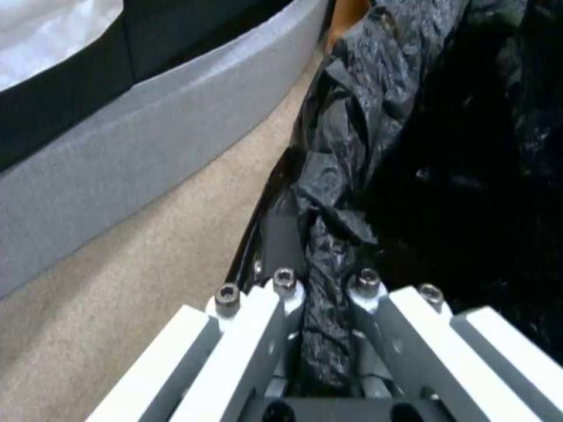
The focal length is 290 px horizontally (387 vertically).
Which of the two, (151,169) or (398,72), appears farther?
(151,169)

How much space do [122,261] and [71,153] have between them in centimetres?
16.8

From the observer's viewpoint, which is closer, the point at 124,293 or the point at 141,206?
the point at 124,293

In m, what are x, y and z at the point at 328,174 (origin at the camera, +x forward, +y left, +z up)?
(0.130, -0.021, 0.012)

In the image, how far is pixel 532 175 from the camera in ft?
0.592

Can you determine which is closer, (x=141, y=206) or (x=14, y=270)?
(x=14, y=270)

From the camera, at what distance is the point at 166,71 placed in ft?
1.655

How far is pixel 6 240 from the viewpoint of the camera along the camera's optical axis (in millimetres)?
400

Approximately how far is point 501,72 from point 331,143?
12.5 centimetres

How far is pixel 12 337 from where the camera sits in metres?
0.425

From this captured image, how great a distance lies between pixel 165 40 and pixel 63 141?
0.644ft

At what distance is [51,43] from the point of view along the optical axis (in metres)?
0.290

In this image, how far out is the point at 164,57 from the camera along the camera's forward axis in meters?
0.488

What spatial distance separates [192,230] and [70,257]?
212 millimetres

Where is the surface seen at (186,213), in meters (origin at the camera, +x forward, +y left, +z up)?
(0.588, 0.197, -0.005)

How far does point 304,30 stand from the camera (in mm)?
782

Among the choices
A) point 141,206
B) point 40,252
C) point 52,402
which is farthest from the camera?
point 141,206

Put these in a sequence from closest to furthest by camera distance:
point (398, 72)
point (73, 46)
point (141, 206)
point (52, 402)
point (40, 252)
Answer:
point (398, 72)
point (73, 46)
point (52, 402)
point (40, 252)
point (141, 206)

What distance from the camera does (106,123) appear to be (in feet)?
1.417

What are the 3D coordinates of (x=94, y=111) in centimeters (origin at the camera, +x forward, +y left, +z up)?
(41.9, 28.0, 11.0)

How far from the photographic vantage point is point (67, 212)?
0.450 metres

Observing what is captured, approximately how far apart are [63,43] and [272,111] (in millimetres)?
538

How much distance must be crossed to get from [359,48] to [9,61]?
1.075 ft
